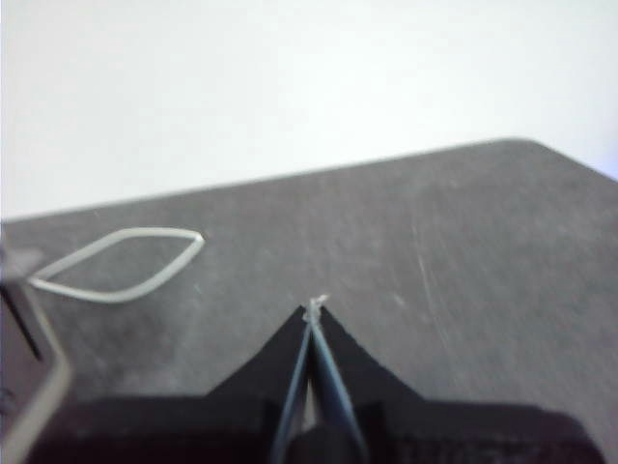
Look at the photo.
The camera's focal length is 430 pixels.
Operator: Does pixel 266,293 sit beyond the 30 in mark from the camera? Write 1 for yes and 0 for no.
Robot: 0
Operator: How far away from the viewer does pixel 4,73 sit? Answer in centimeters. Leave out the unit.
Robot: 67.0
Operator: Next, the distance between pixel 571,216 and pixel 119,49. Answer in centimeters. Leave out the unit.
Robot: 66.6
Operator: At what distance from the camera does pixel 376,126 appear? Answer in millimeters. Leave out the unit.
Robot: 746
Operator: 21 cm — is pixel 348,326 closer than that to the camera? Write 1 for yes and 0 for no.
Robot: 0
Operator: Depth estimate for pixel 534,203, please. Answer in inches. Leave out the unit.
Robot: 21.5
